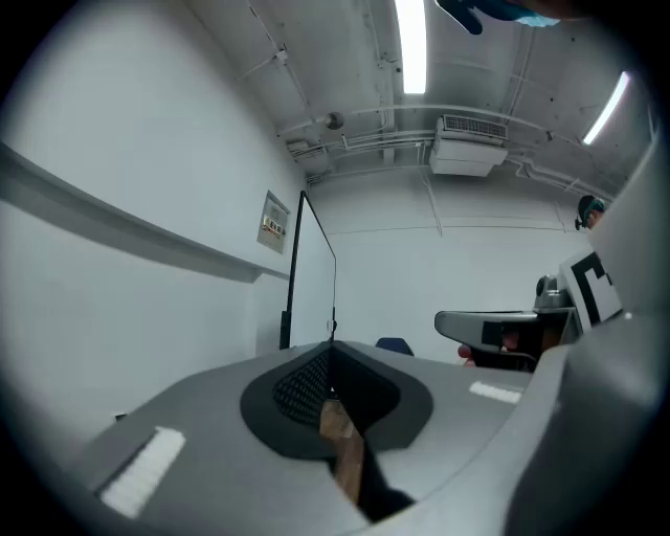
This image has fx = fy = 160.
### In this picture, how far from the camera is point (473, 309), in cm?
148.8 cm or so.

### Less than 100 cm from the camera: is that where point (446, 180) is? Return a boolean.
false

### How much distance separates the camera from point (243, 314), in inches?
Point (243, 314) sits about 49.3 in away.

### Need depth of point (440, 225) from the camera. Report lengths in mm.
Looks like 1776 mm.

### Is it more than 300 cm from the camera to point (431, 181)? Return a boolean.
false

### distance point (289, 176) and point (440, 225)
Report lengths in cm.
About 201.8 cm.

